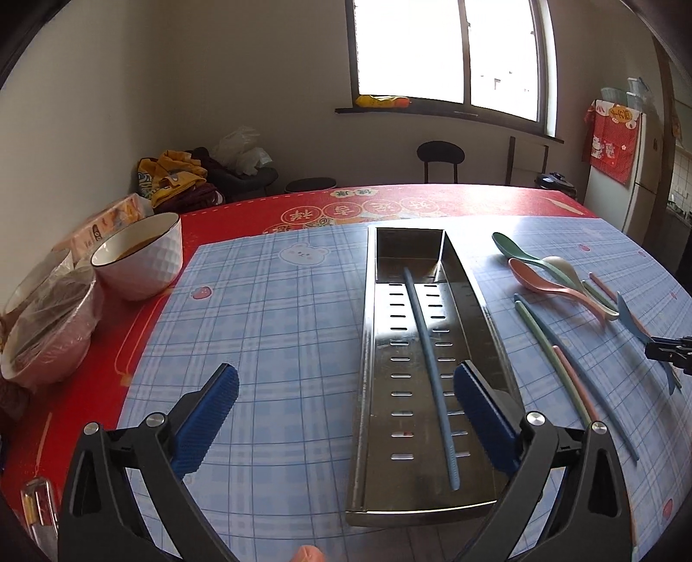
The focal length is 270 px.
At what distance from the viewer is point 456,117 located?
1095 mm

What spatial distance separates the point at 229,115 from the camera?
954 millimetres

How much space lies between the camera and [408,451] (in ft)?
0.456

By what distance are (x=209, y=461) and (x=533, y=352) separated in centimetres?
26.8

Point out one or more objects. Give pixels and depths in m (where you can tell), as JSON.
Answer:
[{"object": "small clear box", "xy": [39, 510]}, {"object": "white bowl", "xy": [143, 260], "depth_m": 0.242}, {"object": "long steel utensil tray", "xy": [476, 311], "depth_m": 0.191}]

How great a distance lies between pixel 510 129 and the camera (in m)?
1.134

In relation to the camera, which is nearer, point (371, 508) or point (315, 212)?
point (371, 508)

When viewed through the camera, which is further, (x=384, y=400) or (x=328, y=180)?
(x=328, y=180)

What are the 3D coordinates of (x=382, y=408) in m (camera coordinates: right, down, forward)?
(0.026, 0.082, 0.166)

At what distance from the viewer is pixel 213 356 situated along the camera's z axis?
0.207 m

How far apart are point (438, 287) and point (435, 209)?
0.245m

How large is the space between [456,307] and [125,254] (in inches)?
17.81

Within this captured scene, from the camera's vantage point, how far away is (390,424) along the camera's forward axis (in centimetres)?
15.6

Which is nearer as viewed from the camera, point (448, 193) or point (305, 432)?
point (305, 432)

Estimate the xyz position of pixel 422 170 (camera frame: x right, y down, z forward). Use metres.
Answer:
(0.408, -0.609, 1.245)

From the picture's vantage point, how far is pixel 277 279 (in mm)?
296

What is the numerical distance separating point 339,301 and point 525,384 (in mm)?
186

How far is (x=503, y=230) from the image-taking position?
1.249ft
